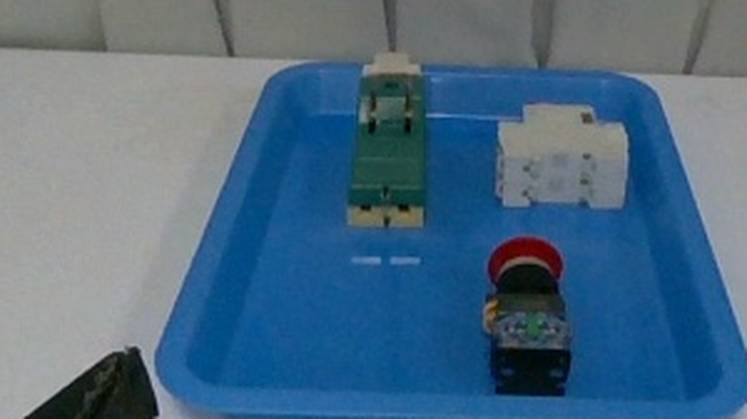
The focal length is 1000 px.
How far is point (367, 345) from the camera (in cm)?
48.7
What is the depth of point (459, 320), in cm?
50.2
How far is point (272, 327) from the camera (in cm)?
49.6
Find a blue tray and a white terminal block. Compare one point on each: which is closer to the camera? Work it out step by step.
Blue tray: at (310, 317), depth ≈ 50.2 cm
White terminal block: at (563, 155), depth ≈ 57.5 cm
Depths: 50.2 < 57.5
Closer to the camera: blue tray
